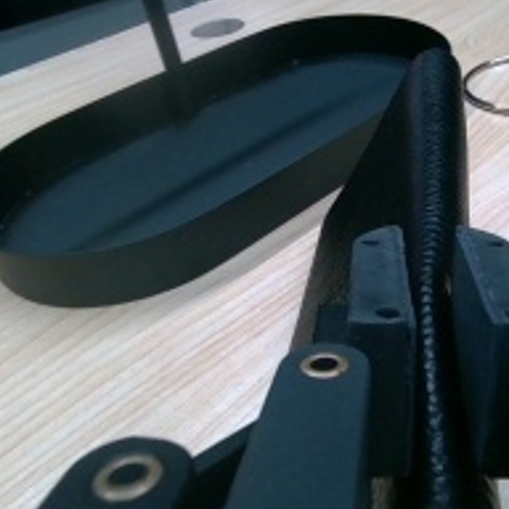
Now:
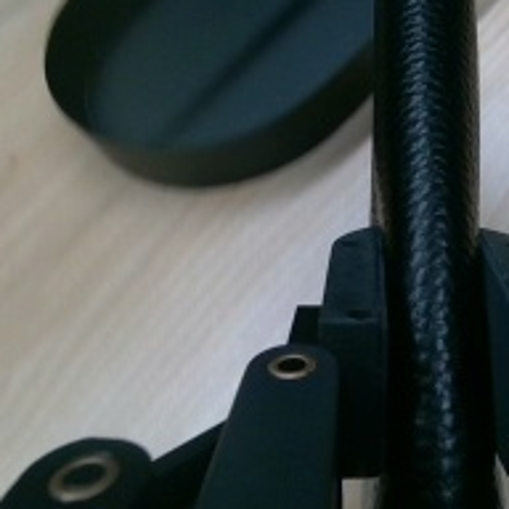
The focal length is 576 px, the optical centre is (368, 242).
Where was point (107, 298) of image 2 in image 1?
out of view
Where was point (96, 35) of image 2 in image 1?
[31, 179]
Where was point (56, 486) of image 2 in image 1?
on the gripper
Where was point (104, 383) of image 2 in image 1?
out of view
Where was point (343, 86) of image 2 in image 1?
[224, 221]
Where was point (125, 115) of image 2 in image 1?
[31, 243]
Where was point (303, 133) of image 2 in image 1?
[180, 260]
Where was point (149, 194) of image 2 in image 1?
[22, 308]
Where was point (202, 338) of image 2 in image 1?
[15, 444]
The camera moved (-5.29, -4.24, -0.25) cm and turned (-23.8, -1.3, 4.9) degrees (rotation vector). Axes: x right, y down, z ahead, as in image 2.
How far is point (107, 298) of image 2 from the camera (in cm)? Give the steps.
Match in image 1: out of view, so can't triangulate
Estimated depth ≈ 23.1 cm
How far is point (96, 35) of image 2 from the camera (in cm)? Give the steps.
Match in image 1: (31, 179)
Lens distortion: small
With the camera's turn undone = (31, 179) rotated by (23.8, 1.3, -4.9) degrees = (-11, -53)
Shift in x = -11 - 96 = -107 px
Pixels from centre = -11 - 368 = -379 px
Depth = (focal length × move right - pixels from centre × move ahead) / shift = (576 × (-5.29) - (-379) × (-0.25)) / (-107) = (-3047.04 - 94.75) / (-107) = -3141.79 / (-107) = 29.4 cm
